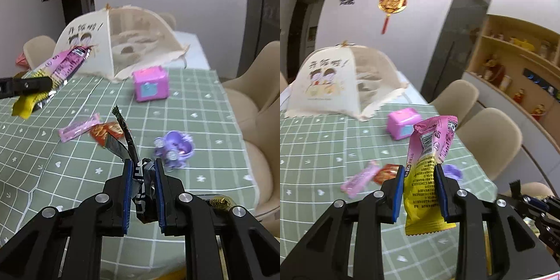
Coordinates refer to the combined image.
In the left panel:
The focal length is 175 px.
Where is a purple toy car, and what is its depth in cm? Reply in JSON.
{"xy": [174, 147], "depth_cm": 30.6}
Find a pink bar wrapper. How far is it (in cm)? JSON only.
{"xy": [79, 127], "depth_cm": 40.5}
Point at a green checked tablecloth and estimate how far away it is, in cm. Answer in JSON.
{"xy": [198, 129], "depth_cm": 40.0}
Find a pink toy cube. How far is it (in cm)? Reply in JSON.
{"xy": [150, 84], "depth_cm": 45.0}
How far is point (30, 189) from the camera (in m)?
0.29
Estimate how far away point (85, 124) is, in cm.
40.6
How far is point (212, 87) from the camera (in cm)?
53.6
